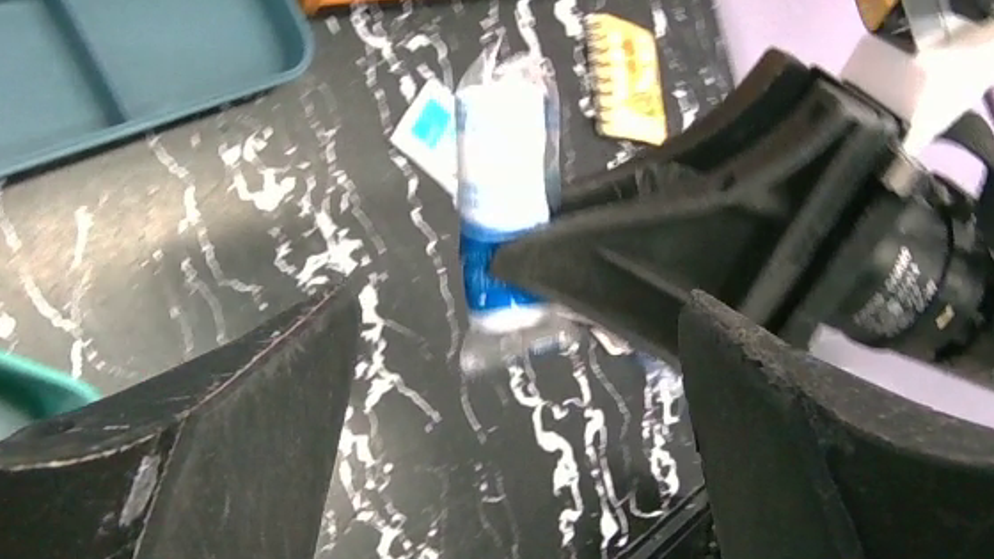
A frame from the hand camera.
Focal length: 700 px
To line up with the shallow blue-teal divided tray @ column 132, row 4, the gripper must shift left.
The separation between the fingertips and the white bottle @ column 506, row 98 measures 86 millimeters.
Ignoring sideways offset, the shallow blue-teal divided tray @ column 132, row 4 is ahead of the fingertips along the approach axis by 226 millimeters.
